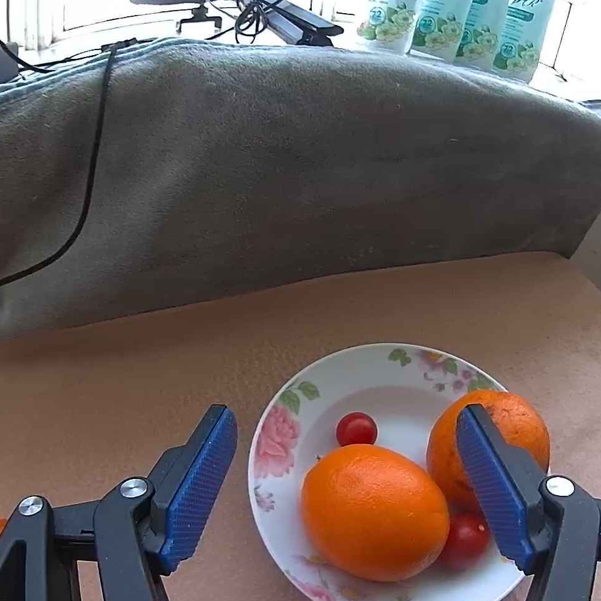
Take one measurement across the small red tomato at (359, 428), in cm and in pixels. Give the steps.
True size: about 2.4 cm
Edges: (336, 430), (376, 427)
Apparent size = sqrt((376 - 336)^2 + (430 - 427)^2) = 40 px
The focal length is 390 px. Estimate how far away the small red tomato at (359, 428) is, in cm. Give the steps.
Distance = focal length * true size / apparent size = 390 * 2.4 / 40 = 23.4 cm
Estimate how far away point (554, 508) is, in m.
0.07
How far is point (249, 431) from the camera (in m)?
0.23
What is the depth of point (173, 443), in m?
0.21
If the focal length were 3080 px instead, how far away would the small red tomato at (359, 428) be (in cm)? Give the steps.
Distance = focal length * true size / apparent size = 3080 * 2.4 / 40 = 184.8 cm
